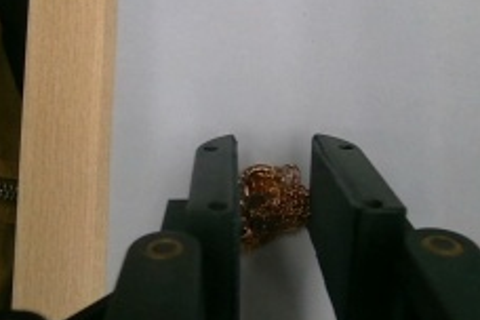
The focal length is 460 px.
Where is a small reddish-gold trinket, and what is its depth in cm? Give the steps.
Location: (274, 203)
Edges: (274, 167), (274, 238)
Size in pixels = 238 − 167 = 71 px
Actual size ≈ 1.7 cm
Depth = focal length × actual size ÷ size in pixels = 460 × 1.7 ÷ 71 = 11.0 cm
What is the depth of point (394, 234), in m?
0.067
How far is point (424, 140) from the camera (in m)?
0.111
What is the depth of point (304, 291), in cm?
11.0
